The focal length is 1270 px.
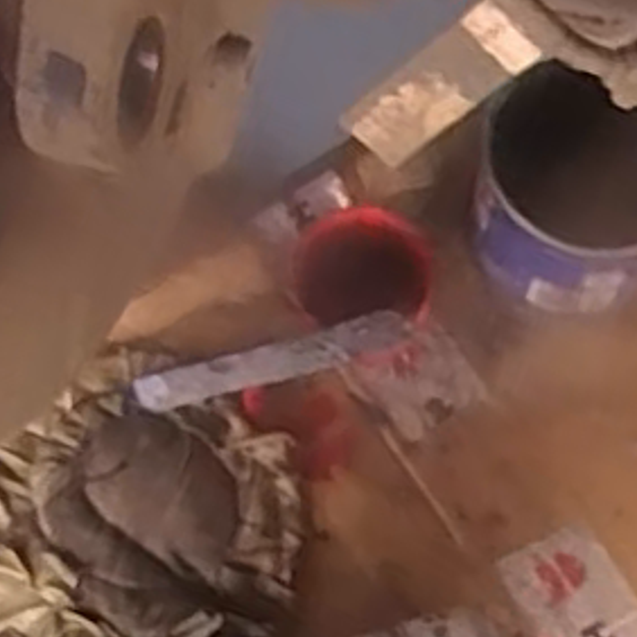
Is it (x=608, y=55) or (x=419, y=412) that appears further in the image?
(x=419, y=412)

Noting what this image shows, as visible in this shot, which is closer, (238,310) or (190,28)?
(190,28)

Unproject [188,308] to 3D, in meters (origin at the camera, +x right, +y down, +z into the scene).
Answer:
(-0.064, -0.005, 0.621)

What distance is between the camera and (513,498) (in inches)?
23.41

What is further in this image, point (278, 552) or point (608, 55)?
point (278, 552)

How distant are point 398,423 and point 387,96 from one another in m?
0.371

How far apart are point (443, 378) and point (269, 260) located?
0.103 metres

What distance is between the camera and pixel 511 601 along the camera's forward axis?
1.917 feet

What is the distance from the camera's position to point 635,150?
0.600m

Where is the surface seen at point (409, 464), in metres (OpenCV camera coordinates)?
(0.043, 0.069, 0.604)

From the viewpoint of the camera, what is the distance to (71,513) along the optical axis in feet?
1.935

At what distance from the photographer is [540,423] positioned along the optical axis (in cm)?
60.1

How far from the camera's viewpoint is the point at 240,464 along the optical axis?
23.33 inches

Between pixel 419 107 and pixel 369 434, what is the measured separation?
368mm

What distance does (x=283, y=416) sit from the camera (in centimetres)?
60.8

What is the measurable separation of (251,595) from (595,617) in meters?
0.157

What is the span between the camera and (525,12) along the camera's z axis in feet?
0.772

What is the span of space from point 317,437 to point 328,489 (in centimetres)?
2.5

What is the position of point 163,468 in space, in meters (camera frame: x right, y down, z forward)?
(-0.073, 0.071, 0.597)

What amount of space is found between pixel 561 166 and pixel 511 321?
7.9 cm

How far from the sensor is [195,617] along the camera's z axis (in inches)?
21.98
